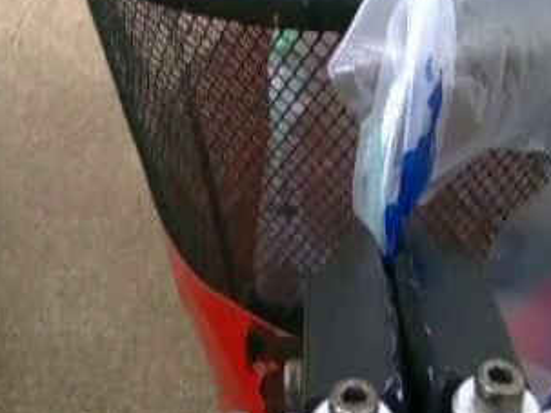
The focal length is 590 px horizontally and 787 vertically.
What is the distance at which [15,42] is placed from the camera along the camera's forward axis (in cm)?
66.8

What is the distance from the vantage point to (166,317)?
0.421m

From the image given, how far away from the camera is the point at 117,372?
0.400m

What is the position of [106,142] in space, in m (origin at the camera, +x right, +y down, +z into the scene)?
(-0.151, -0.042, 0.546)

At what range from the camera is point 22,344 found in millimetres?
422

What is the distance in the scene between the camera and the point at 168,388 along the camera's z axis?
38.6cm

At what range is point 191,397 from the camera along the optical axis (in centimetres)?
38.0

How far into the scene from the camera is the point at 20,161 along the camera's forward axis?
545 mm

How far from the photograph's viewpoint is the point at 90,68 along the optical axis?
2.038 ft

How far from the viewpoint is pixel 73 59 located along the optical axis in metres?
0.635
